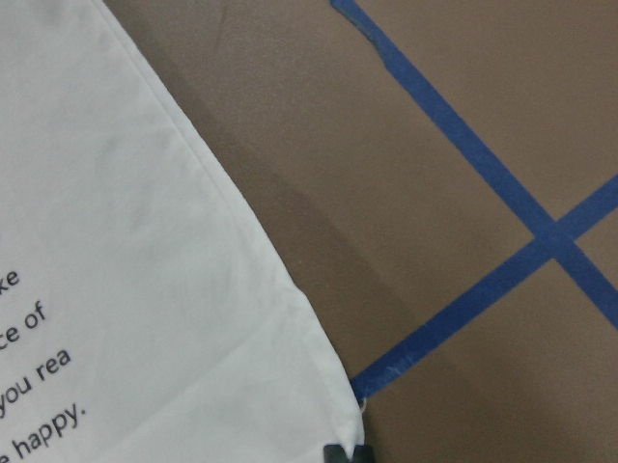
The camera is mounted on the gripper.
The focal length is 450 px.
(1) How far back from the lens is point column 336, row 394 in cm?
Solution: I'd estimate 17.6cm.
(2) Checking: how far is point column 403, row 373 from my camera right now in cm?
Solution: It's roughly 17.8cm from the lens.
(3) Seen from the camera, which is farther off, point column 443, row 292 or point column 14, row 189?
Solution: Point column 14, row 189 lies farther out.
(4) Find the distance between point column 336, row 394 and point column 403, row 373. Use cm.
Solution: My estimate is 2.8cm.
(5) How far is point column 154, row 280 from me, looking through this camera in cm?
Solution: 19.6cm.
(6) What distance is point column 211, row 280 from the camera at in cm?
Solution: 19.2cm, roughly.
